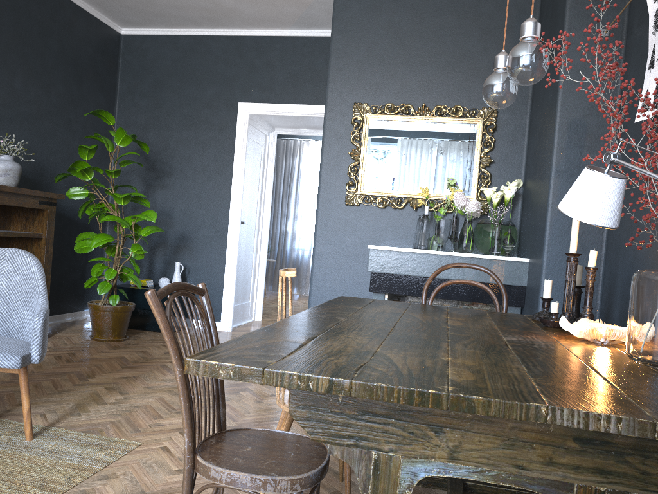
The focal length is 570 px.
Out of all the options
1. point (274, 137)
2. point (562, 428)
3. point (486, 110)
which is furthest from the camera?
point (274, 137)

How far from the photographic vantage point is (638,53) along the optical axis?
2.67 m

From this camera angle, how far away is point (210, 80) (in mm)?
5742

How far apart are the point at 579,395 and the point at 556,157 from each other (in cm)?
222

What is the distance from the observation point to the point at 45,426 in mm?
2645

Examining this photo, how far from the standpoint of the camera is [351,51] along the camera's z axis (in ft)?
14.1

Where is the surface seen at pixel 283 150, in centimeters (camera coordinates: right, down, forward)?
(-83, -192, 1035)

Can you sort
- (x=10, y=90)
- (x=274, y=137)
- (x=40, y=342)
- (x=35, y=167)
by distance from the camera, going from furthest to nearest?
(x=274, y=137), (x=35, y=167), (x=10, y=90), (x=40, y=342)

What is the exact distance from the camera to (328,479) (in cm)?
232

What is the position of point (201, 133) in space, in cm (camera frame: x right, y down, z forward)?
(-129, -124, 576)

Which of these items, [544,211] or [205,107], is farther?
[205,107]

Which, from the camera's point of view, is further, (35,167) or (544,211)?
(35,167)

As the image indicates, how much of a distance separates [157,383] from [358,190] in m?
1.95

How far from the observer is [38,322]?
237cm

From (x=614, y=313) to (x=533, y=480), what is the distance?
6.05 feet

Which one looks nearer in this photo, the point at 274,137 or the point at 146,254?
the point at 146,254

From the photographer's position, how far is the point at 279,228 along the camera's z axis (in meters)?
10.4

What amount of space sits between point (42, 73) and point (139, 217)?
58.2 inches

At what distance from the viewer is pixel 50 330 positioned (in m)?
4.97

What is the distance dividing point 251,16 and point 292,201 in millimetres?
5185

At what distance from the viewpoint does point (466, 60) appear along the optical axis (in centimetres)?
413

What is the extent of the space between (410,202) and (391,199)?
0.48 feet

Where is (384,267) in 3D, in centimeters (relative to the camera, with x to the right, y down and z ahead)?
(36, 7, 365)
